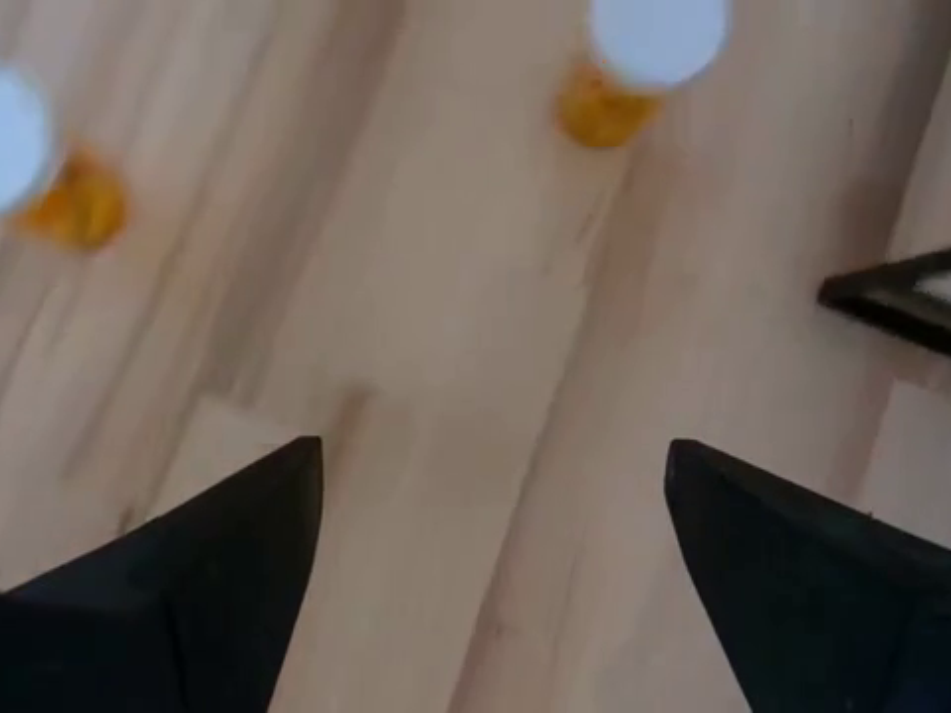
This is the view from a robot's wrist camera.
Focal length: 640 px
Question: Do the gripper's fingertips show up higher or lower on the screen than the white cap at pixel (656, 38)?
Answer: lower

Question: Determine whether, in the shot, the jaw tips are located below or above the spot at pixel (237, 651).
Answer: above

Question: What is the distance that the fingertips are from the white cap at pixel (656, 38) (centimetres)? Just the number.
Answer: 16.8

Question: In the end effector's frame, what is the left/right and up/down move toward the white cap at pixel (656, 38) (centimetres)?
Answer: 5.7 to the right, then 8.4 up

